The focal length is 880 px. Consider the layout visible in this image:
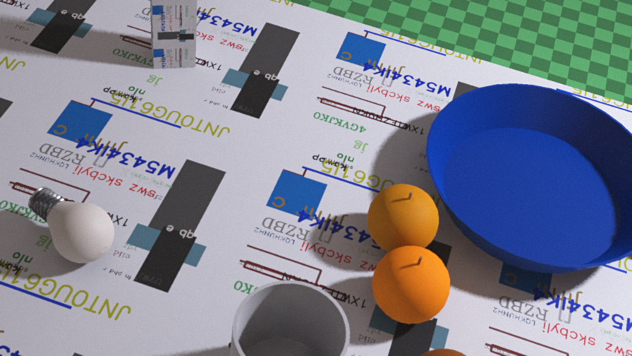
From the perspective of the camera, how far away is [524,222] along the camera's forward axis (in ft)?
2.886

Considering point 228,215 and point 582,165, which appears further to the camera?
point 582,165

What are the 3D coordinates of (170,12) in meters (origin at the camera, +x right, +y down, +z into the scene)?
(-0.150, -0.170, 0.908)

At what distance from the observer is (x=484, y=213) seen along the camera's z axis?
881 millimetres

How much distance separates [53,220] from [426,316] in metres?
0.335

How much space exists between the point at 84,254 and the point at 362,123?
33.7 cm

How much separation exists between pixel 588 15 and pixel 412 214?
6.038 feet

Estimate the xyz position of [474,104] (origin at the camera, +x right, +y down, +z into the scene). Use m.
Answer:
(0.169, -0.079, 0.940)

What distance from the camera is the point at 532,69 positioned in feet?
7.431

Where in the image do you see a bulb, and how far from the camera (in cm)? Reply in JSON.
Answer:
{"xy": [74, 225], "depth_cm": 75.4}

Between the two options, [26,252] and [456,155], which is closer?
[26,252]

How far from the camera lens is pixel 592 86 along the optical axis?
2.251m

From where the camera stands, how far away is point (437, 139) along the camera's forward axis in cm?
90.1

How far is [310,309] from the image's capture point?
72.0 centimetres

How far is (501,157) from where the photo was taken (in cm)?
93.4

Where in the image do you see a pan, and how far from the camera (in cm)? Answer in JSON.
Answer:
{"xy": [535, 176], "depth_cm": 92.2}

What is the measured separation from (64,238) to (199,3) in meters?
0.394

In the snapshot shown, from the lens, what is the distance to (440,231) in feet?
2.837

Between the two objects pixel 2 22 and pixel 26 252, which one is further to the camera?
pixel 2 22
